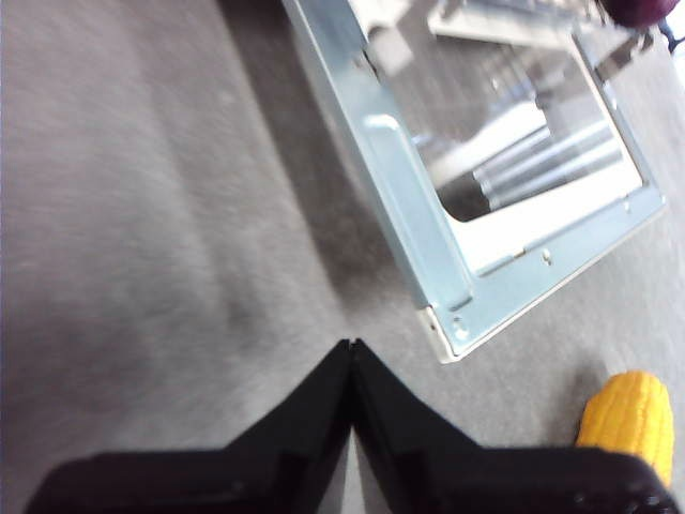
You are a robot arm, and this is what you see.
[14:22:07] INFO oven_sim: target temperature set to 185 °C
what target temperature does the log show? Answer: the log shows a target temperature of 185 °C.
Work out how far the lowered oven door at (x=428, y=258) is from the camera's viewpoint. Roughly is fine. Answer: 160 millimeters
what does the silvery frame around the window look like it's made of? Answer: shiny metal
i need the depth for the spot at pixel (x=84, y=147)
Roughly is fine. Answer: 150 millimeters
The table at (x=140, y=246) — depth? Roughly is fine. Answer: 152 millimeters
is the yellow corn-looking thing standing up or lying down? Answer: lying down
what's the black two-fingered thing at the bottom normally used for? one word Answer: gripping
